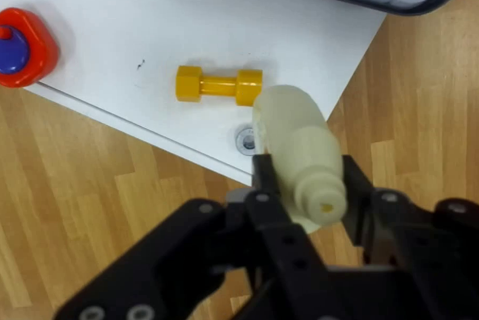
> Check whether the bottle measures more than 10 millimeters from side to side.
yes
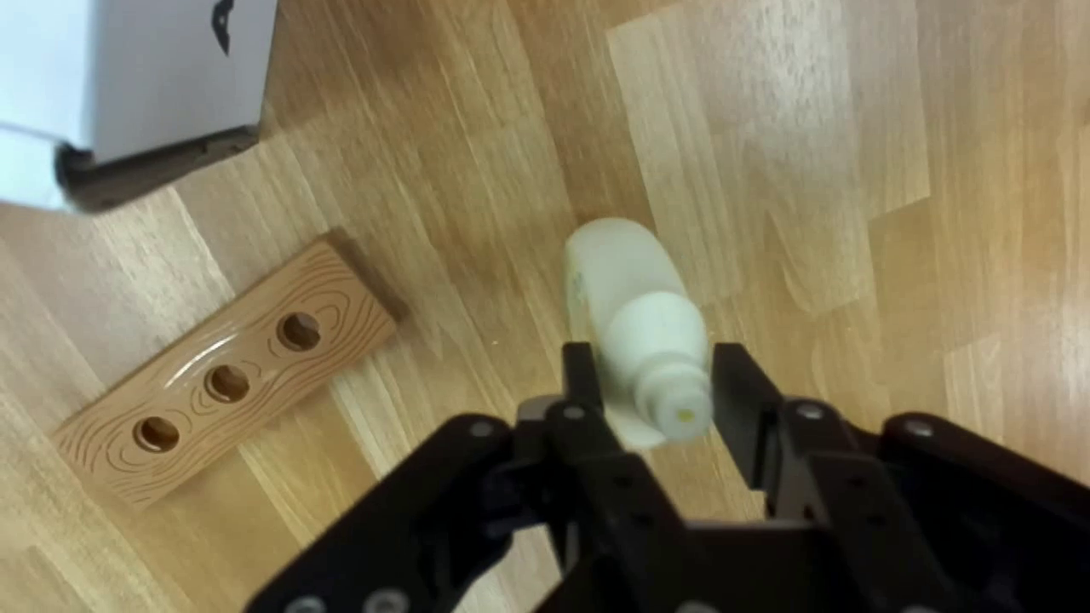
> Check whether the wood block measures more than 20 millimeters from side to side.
yes
